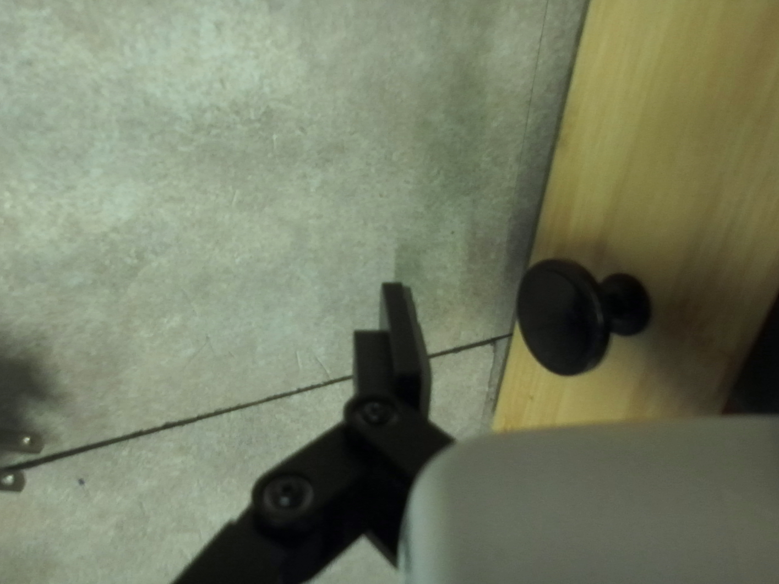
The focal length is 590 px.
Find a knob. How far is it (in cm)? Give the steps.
Pixel: (568, 328)
Endpoints: (516, 305), (634, 334)
Size in pixels = √((634 - 516)² + (334 - 305)²) = 122 px
True size ≈ 3.4 cm
Depth = focal length · true size / size in pixels = 590 · 3.4 / 122 = 16.4 cm
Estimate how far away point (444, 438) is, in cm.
10.0
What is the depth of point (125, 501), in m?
0.183
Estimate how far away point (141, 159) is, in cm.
13.8
